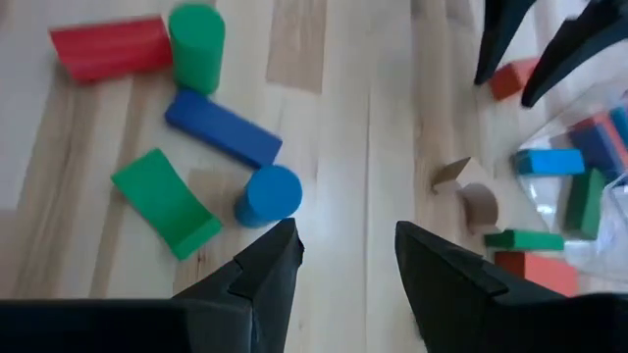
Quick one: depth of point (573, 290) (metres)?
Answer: Somewhere near 0.269 m.
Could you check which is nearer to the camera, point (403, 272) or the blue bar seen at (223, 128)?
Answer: point (403, 272)
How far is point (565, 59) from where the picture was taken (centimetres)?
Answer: Looks like 22.7 cm.
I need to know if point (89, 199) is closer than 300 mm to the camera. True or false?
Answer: True
